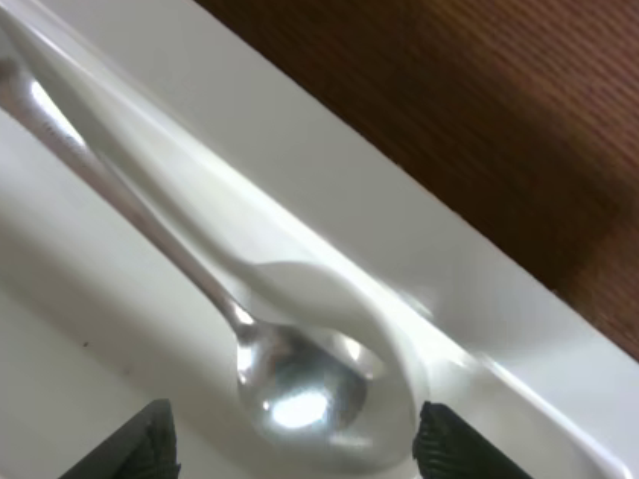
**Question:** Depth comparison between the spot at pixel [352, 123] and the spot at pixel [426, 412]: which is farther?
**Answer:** The spot at pixel [352, 123]

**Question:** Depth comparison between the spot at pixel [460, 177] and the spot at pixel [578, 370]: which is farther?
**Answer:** The spot at pixel [460, 177]

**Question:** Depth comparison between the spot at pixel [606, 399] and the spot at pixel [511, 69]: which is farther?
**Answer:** The spot at pixel [511, 69]

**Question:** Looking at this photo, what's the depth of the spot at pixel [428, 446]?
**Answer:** 8.9 centimeters

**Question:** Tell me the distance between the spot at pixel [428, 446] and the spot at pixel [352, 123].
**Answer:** 8.9 centimeters

